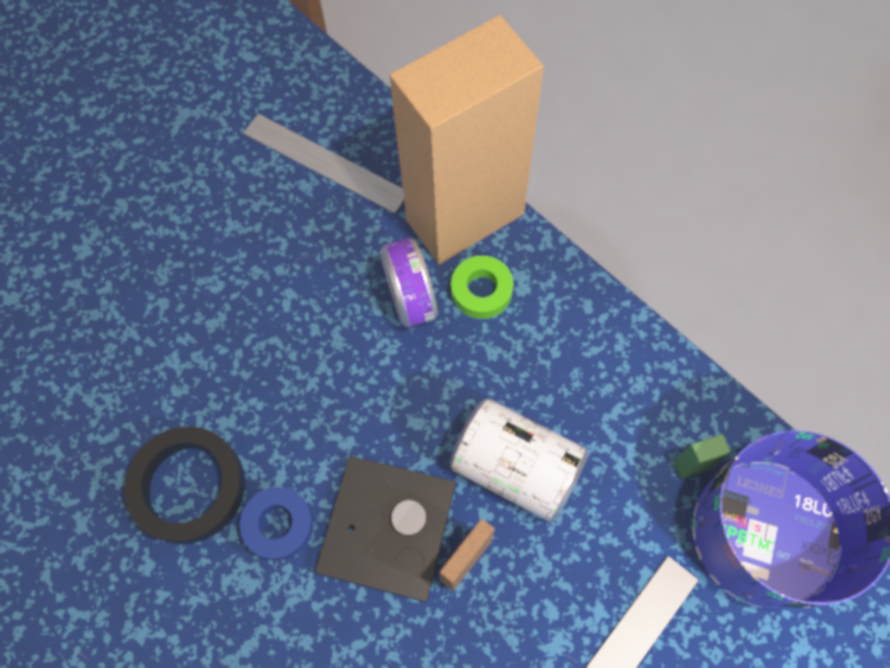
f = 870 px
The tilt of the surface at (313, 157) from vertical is 90 degrees.
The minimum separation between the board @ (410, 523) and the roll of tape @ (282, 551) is 1.5 cm.
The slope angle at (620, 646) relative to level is 0 degrees.
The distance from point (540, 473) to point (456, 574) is 11.4 cm.
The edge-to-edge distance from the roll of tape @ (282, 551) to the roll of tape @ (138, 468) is 1.0 cm.
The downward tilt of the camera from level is 69 degrees.
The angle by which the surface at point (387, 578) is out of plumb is 90 degrees.
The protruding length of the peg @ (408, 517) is 1.1 cm.
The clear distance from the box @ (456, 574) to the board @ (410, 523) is 0.8 cm.
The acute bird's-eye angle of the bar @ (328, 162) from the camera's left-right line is 31 degrees.
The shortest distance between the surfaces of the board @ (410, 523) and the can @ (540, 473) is 1.1 cm.
